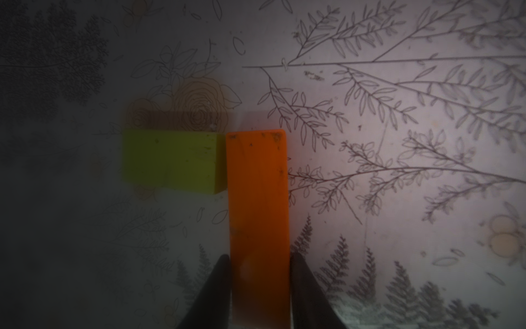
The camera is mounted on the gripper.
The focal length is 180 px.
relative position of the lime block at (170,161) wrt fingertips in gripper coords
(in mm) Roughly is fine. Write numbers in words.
Left forty-nine millimetres, up forty-four millimetres, forward twenty-six millimetres.
